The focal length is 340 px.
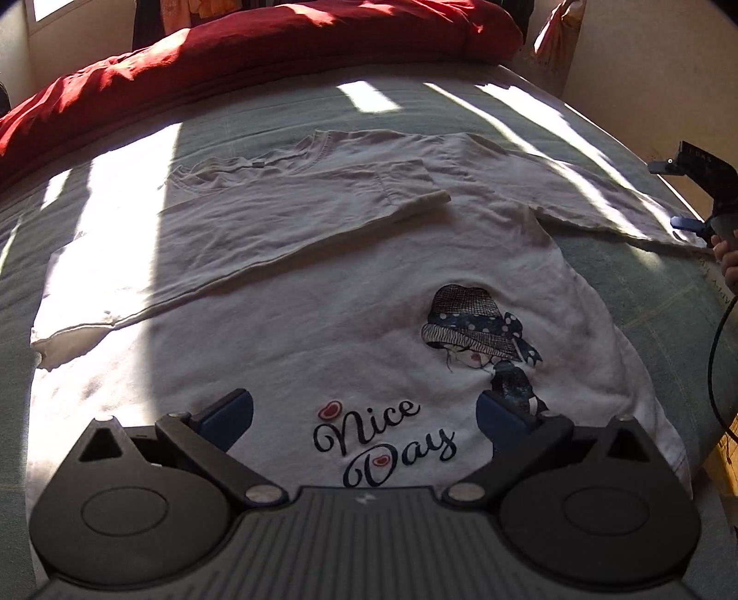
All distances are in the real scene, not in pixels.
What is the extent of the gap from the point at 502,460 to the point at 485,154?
378 millimetres

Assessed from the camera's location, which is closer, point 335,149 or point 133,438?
point 133,438

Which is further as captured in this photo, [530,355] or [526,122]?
[526,122]

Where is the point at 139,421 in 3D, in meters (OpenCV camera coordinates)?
(-0.143, 0.069, 0.175)

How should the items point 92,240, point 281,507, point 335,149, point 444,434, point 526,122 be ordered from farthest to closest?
point 526,122 → point 335,149 → point 92,240 → point 444,434 → point 281,507

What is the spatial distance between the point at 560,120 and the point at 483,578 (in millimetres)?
727

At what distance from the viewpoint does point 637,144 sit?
1.103 meters

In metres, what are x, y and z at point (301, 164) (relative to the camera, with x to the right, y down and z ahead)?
(-0.068, -0.157, 0.338)

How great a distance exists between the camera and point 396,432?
0.184m

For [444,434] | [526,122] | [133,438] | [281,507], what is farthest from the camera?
[526,122]

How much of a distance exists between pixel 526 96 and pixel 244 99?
578mm

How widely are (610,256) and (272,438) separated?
335mm

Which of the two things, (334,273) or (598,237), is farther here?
(598,237)

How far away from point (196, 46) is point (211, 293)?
2.008 ft

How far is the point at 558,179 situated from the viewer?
0.350m

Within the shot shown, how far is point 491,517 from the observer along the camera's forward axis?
5.1cm

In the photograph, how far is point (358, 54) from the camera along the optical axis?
59.3cm

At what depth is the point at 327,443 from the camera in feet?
0.584

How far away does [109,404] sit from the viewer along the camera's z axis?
0.179 metres

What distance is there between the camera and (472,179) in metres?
0.318

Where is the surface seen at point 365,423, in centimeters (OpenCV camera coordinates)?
(0.0, 6.3, 18.6)

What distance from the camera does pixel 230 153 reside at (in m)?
0.370

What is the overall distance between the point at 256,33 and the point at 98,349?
2.160ft
